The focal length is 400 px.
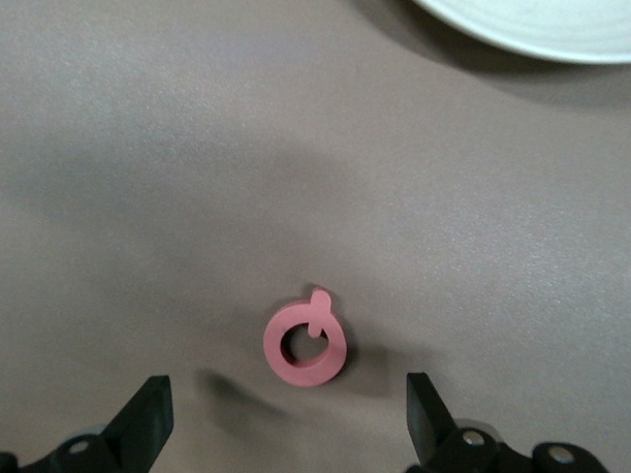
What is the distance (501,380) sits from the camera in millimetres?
159

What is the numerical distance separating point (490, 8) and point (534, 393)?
149 millimetres

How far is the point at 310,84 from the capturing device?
15.7cm

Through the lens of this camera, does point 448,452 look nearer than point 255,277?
Yes

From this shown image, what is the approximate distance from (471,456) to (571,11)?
0.156 metres

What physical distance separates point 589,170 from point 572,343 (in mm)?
68

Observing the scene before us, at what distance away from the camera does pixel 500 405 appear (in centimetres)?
16.0

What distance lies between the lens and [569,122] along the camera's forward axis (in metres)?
0.152

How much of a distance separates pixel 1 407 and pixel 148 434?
3.73 inches

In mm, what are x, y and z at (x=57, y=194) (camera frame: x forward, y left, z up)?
(166, 108, 18)

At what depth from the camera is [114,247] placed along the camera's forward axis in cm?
16.6

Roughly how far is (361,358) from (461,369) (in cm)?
4.0

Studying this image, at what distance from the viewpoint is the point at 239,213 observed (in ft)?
0.530

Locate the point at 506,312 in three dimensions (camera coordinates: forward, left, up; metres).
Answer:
(0.158, -0.076, -0.030)

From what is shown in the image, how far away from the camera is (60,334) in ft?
0.556

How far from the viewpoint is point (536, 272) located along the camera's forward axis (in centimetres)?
15.6

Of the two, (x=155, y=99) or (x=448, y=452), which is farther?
(x=155, y=99)

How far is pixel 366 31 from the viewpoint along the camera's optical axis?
6.06 inches

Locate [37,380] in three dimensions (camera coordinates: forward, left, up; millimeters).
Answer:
(171, 120, -62)

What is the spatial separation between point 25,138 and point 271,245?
0.112m
